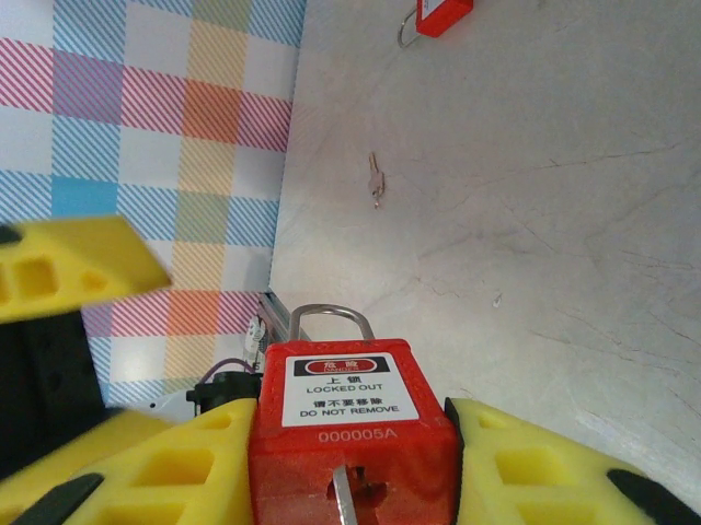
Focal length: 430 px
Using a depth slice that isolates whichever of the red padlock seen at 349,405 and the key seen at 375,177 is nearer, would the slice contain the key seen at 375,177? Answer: No
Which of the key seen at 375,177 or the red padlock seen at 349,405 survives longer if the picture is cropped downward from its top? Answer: The red padlock
